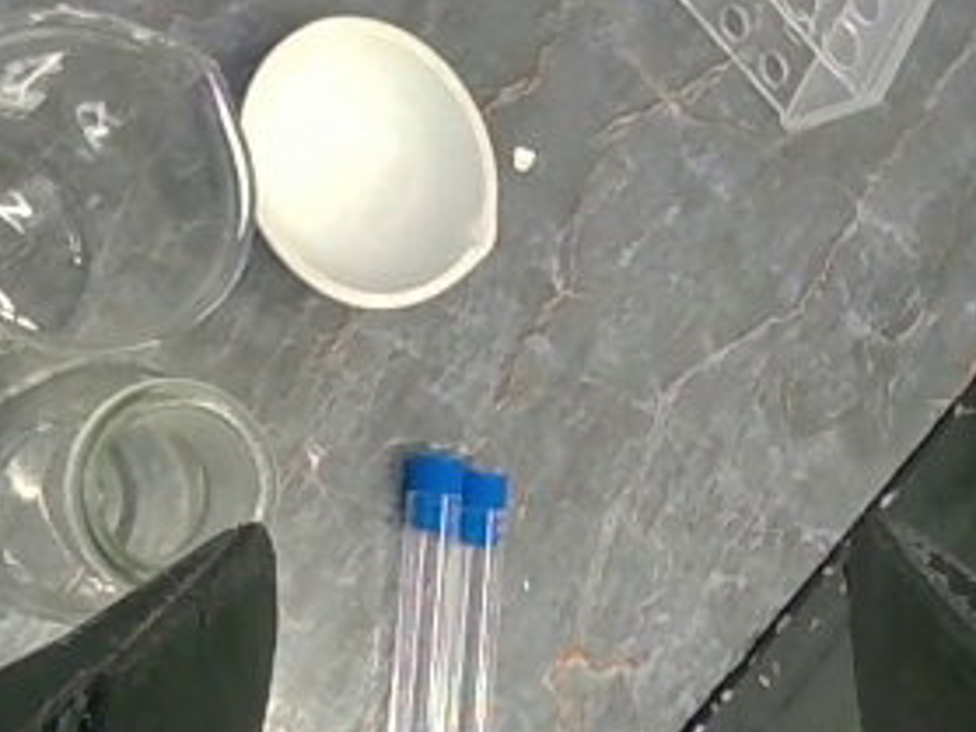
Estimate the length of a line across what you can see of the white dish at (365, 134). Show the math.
Actual span ≈ 6.5 cm
Edge pixels: (350, 19), (392, 306)
Span in the image = √((392 - 350)² + (306 - 19)²) = 290 px
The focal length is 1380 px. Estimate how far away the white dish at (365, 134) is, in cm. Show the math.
Distance = focal length × actual span / span in the image = 1380 × 6.5 / 290 = 30.9 cm
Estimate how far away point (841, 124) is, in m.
0.43
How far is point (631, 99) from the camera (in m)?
0.38
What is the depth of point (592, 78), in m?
0.38
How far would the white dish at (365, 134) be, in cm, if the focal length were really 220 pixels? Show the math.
Distance = focal length × actual span / span in the image = 220 × 6.5 / 290 = 4.9 cm
